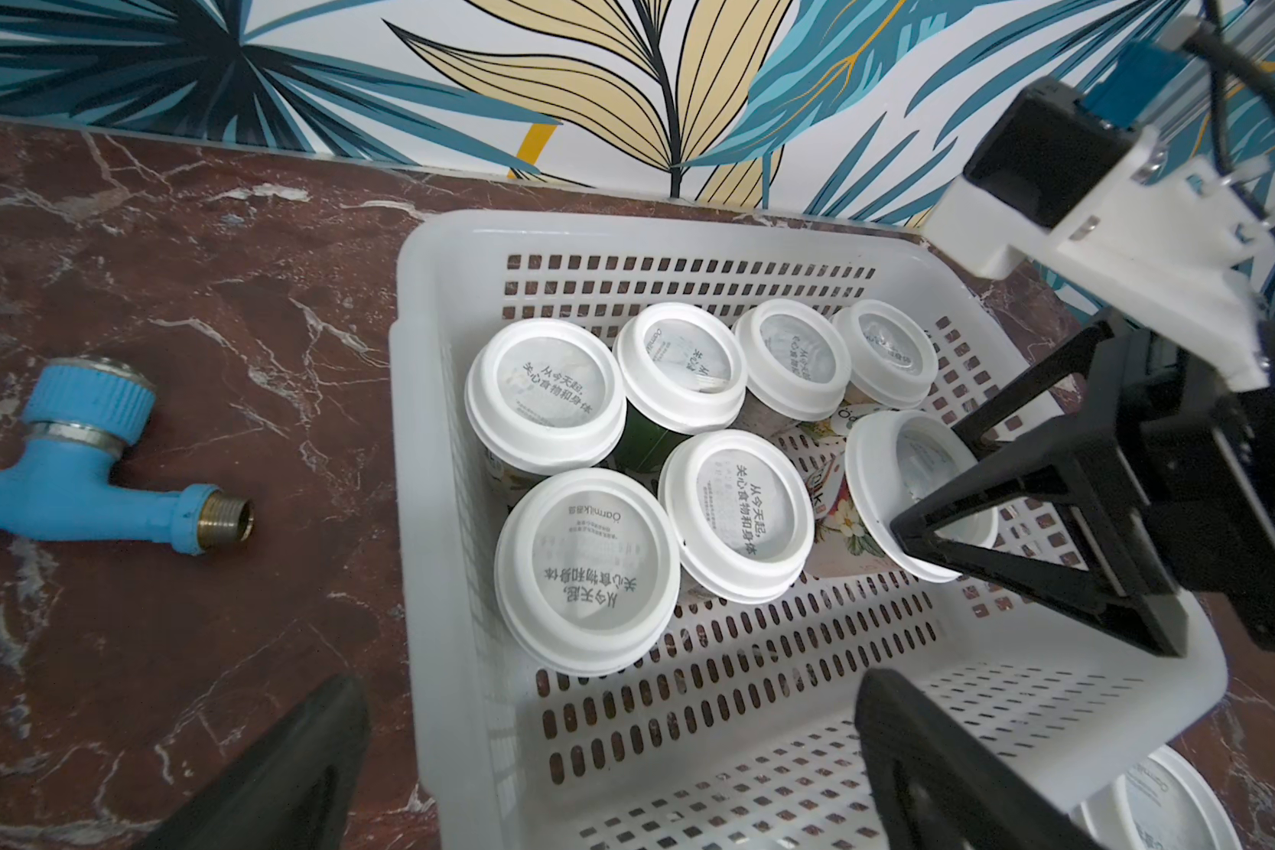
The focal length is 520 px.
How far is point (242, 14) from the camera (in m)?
0.324
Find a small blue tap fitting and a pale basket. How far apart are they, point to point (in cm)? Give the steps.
Small blue tap fitting: pixel (67, 476), depth ≈ 20.7 cm
Pale basket: pixel (426, 421), depth ≈ 17.8 cm
Difference in the image plane ≈ 15.7 cm
Depth difference = 20.7 - 17.8 = 2.9 cm
Straight-line distance = √(difference in the image plane² + depth difference²) = √(15.7² + 2.9²) = 16.0 cm
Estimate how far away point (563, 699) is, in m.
0.235
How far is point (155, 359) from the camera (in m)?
0.265
